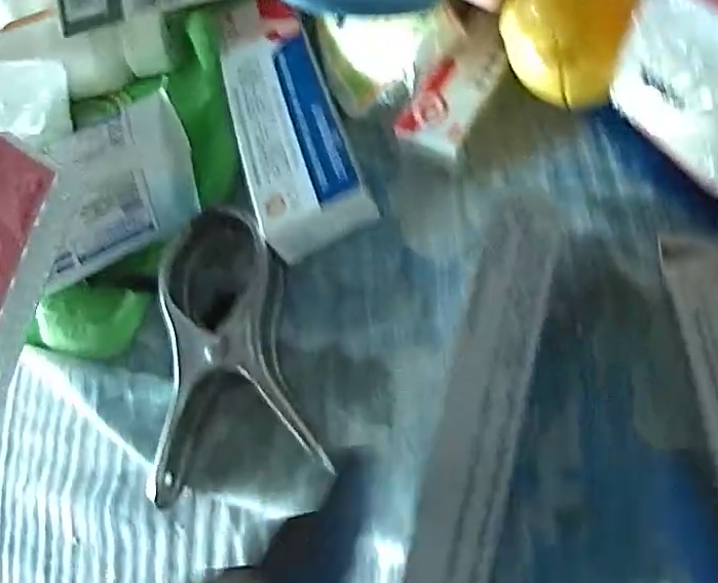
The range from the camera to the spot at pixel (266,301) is 21.8 cm.
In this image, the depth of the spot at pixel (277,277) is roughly 22.7 cm.
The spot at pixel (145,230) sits 23.8 cm from the camera.
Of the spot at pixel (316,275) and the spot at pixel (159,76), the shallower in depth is the spot at pixel (316,275).
